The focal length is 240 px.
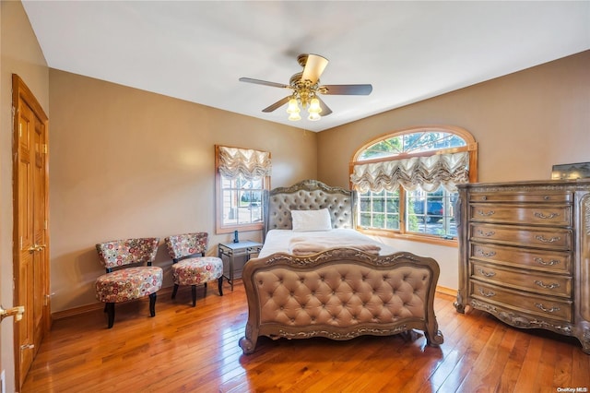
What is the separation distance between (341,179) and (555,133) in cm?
297

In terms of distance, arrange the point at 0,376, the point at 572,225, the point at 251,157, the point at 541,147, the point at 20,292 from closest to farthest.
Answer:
the point at 0,376 < the point at 20,292 < the point at 572,225 < the point at 541,147 < the point at 251,157

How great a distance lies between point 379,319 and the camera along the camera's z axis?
216cm

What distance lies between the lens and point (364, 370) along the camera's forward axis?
1.91m

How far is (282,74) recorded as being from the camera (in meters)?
2.78

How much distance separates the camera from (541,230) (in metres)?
2.27

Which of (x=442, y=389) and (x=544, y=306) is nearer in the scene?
(x=442, y=389)

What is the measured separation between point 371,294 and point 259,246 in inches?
82.8

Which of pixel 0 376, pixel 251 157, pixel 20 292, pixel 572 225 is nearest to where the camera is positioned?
pixel 0 376

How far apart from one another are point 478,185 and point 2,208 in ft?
13.2

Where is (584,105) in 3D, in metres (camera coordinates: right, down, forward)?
(2.94, -0.92, 2.42)

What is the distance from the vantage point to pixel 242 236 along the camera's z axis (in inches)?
164

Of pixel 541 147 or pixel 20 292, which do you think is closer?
pixel 20 292

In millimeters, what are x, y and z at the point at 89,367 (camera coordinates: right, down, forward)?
(-1688, 1407, 1954)

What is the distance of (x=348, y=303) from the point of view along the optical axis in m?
2.14

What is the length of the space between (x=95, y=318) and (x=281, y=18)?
145 inches

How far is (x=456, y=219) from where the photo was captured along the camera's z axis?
2844mm

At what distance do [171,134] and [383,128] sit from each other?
342 cm

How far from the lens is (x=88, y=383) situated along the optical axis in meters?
1.79

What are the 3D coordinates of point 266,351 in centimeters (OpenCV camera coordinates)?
(-25, 139, 214)

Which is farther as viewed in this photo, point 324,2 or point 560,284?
point 560,284

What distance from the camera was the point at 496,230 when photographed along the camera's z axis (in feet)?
8.32

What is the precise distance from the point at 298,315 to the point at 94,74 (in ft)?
11.7
